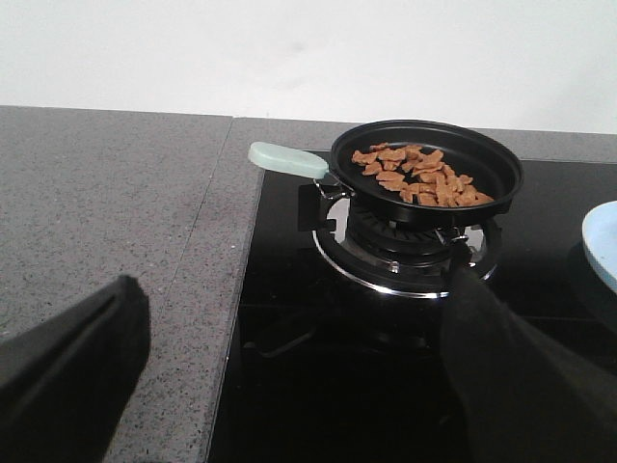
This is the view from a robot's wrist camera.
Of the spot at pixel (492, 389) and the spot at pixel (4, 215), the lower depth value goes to the spot at pixel (492, 389).
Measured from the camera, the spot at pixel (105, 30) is 24 inches away.
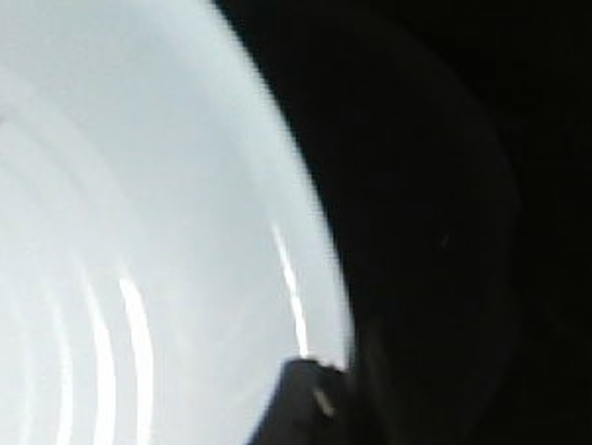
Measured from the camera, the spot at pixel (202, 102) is 5 inches away.
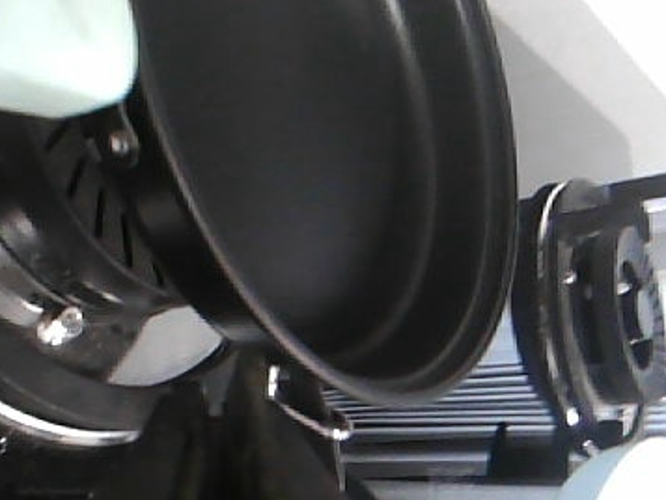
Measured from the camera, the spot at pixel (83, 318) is 9 inches away.
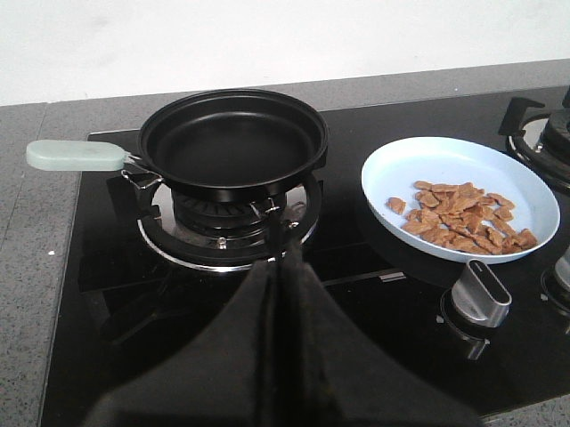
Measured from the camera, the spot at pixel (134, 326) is 13 inches away.
